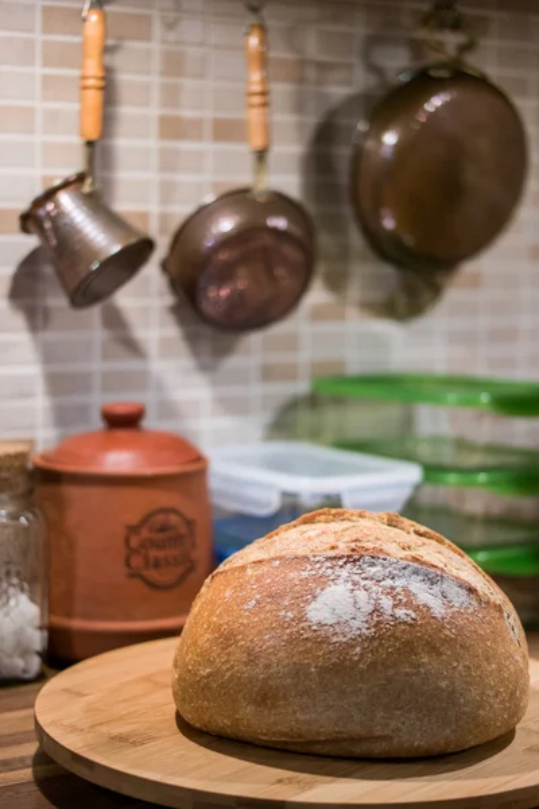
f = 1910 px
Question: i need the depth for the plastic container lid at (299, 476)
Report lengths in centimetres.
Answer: Looks like 149.3cm.

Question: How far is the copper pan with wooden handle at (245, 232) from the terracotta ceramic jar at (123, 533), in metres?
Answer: Roughly 0.274m in a straight line.

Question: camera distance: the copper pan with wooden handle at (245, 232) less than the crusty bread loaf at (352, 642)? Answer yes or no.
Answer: No

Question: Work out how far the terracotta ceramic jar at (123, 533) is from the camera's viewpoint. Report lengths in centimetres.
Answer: 142.0cm, roughly.

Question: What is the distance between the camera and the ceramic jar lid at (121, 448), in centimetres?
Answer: 143.3cm, roughly.

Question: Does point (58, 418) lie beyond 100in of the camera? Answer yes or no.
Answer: No

